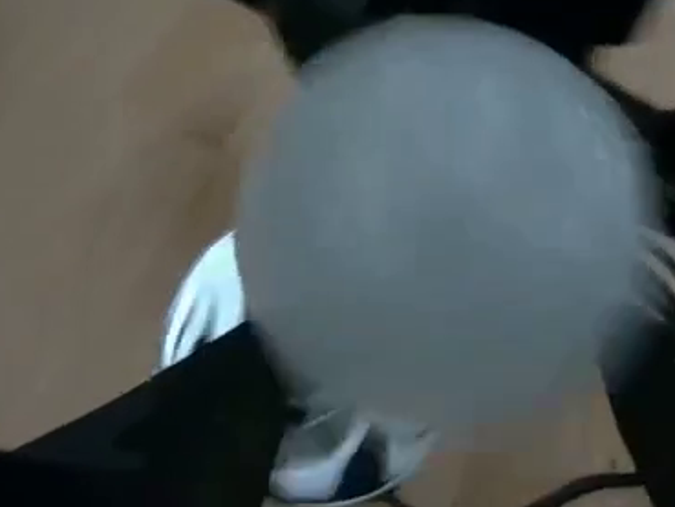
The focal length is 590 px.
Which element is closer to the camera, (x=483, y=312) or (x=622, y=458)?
(x=483, y=312)

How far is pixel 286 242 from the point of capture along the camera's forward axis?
87 mm

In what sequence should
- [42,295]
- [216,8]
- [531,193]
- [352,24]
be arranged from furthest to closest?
[216,8] → [42,295] → [352,24] → [531,193]

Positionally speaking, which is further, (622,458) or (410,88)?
(622,458)

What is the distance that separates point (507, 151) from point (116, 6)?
22.0 cm

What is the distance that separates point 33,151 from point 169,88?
0.05 meters

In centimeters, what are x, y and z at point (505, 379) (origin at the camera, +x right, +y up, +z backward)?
(2.5, -1.8, -8.5)

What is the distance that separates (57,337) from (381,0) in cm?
14.4

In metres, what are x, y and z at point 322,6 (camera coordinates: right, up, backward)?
(-0.003, 0.060, -0.144)

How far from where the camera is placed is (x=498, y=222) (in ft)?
0.27

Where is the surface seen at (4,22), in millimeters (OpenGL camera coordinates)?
(-126, 88, -233)

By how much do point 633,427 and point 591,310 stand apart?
2.4 centimetres

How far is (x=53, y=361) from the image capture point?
19.7 centimetres

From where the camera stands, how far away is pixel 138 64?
24.0 cm

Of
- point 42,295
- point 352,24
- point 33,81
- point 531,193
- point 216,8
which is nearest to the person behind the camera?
point 531,193

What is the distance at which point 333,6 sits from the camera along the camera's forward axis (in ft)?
0.47

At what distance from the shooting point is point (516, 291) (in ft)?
0.27

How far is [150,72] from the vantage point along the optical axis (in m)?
0.24

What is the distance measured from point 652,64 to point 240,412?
322 mm

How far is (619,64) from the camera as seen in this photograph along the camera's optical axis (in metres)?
0.30

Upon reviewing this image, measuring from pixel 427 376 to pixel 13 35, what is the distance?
22.3 centimetres

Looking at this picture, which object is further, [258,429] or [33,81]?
[33,81]

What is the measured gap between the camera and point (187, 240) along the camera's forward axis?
0.721 feet
